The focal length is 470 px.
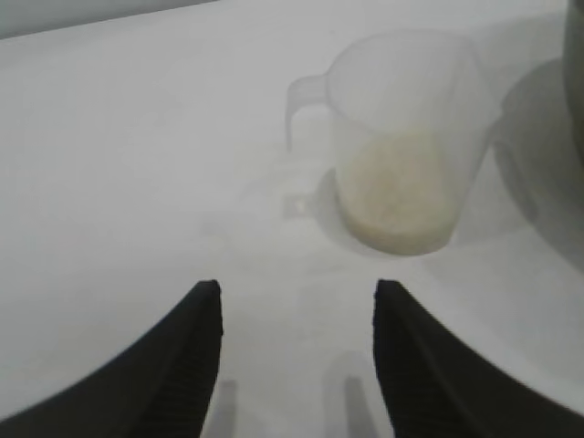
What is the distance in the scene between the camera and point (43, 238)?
0.788 feet

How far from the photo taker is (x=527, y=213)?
8.96 inches

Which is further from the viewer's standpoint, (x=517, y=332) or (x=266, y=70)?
(x=266, y=70)

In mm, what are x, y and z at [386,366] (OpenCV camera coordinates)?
(20, 37, 108)

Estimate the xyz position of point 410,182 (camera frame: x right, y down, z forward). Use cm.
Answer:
(4.4, -0.9, 18.5)

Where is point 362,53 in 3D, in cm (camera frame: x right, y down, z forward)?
(2.7, -6.6, 20.2)

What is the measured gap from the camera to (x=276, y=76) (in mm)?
326

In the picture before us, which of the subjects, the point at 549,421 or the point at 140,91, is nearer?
the point at 549,421

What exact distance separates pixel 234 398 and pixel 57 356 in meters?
0.080

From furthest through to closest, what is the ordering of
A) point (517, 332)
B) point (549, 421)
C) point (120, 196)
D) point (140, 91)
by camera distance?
1. point (140, 91)
2. point (120, 196)
3. point (517, 332)
4. point (549, 421)

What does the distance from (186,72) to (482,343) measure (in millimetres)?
262

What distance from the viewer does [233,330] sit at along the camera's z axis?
199 millimetres

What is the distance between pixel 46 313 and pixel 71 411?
169 millimetres

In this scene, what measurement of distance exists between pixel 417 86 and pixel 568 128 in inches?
4.18

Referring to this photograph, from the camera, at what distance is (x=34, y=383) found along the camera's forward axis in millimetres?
190

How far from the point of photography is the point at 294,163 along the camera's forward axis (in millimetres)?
265

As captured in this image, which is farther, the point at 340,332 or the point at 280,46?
the point at 280,46

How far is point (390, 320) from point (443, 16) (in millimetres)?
327

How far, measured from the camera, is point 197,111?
0.303 meters

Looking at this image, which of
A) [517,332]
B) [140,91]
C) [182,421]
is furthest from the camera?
[140,91]

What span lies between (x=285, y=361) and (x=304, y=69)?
0.214 m

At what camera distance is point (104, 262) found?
0.228 m

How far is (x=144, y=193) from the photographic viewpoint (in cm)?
25.7
